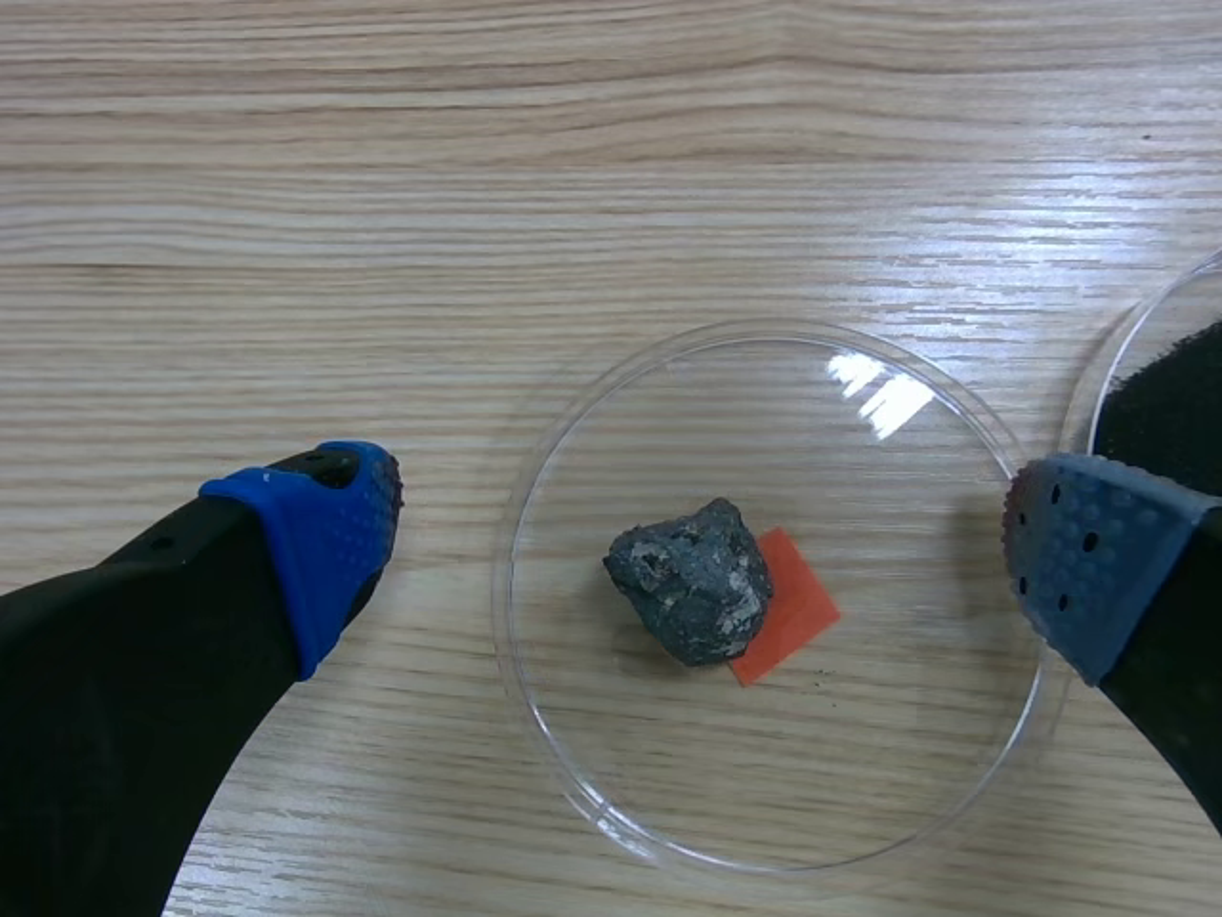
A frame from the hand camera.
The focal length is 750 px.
Jaw opening for the dark grey mineral? (in m) A rough figure will do.
0.02 metres

